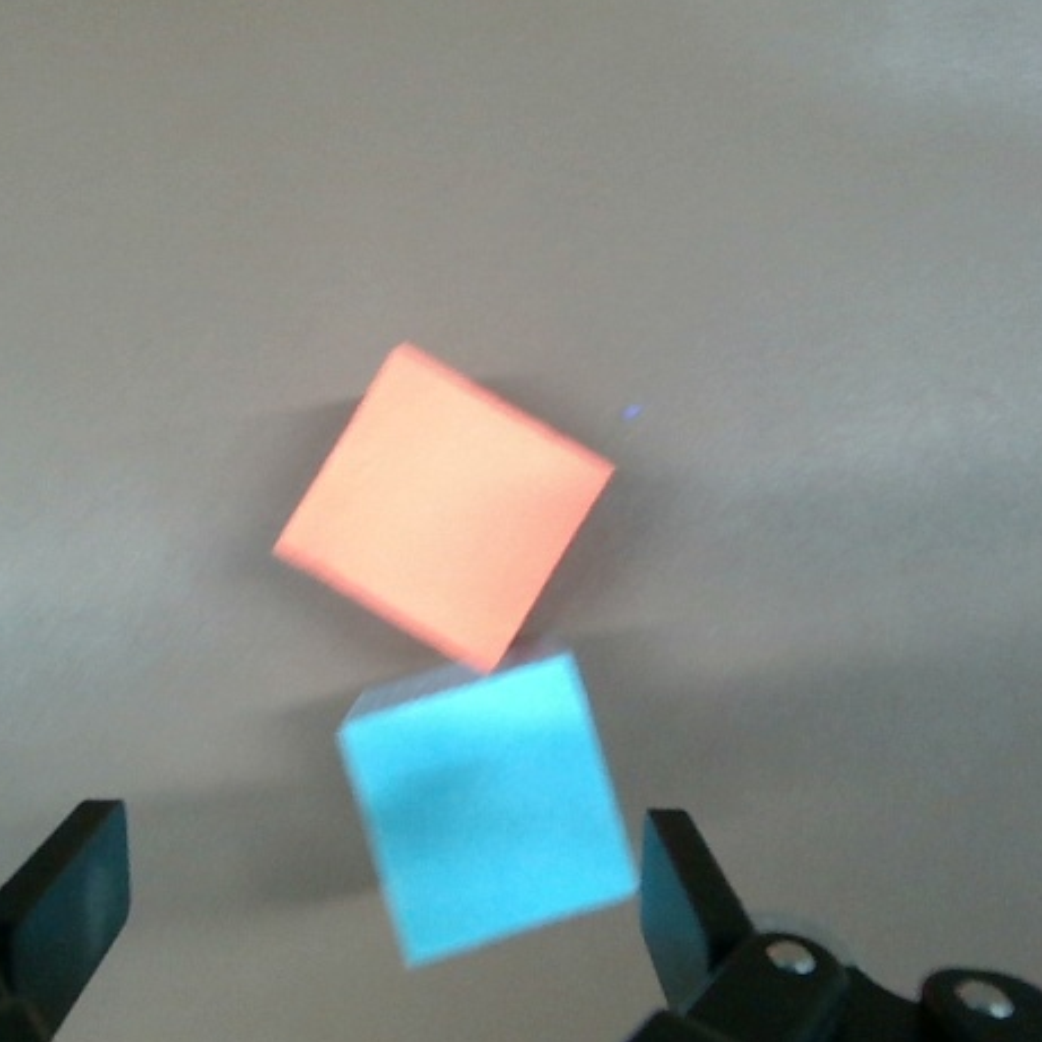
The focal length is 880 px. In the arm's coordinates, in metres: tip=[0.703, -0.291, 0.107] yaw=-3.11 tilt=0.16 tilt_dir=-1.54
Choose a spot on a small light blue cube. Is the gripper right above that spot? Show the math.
Small light blue cube: pixel (489, 801)
Spot straight below the gripper: (400, 789)
Offset right in the picture ≈ 0.022 m
Offset up in the picture ≈ -0.004 m
Picture right, in the arm's axes = (cos(yaw), sin(yaw)) = (cos(-3.11), sin(-3.11)) = (-1.000, -0.032)
Picture up, in the arm's axes = (-sin(yaw), cos(yaw)) = (0.032, -1.000)
Move = offset right × picture right + offset up × picture up = 0.022 × (-1.000, -0.032) + (-0.004) × (0.032, -1.000) = (-0.022, 0.003) m
Goal = tip + move = (0.703, -0.291) + (-0.022, 0.003) = (0.681, -0.288) m
Distance to move = √((-0.022)² + 0.003²) = 0.022 m
Lined up (within 0.02 m)? 0.022 ≥ 0.02, so no
